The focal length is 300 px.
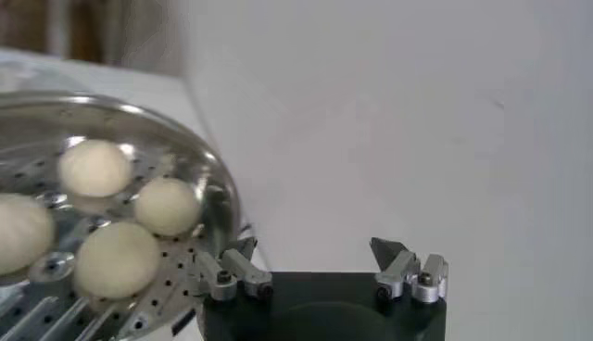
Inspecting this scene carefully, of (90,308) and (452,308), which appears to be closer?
(90,308)

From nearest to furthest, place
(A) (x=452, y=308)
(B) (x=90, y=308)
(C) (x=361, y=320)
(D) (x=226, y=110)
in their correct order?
1. (C) (x=361, y=320)
2. (B) (x=90, y=308)
3. (A) (x=452, y=308)
4. (D) (x=226, y=110)

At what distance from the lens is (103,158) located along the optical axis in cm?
35.2

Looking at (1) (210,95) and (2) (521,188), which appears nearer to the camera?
(2) (521,188)

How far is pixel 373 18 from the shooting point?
1.282 feet

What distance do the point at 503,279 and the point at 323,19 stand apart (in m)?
0.409

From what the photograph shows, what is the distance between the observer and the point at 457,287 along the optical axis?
1.050 ft

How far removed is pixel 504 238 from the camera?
11.22 inches

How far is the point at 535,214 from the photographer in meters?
0.266

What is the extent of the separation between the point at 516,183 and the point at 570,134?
56mm

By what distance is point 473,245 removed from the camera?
30.6 centimetres

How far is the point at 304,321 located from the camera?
0.126 meters

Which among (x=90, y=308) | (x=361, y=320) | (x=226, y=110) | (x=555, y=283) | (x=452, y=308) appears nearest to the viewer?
(x=361, y=320)

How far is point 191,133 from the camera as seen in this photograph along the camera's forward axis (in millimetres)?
413

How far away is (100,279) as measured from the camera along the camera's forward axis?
279 mm

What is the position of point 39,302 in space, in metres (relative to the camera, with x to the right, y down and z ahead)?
(-0.236, 0.118, 0.272)

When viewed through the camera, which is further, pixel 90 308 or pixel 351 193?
pixel 351 193

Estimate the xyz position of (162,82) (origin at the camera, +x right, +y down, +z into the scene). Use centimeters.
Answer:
(-37.5, -24.2, 82.4)

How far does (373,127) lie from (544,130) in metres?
0.179

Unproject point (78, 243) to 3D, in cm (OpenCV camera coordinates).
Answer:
(-23.6, 7.6, 31.9)

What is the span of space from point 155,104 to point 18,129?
16.73 inches

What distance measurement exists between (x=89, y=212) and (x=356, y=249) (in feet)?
1.099

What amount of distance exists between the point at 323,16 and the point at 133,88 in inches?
21.15
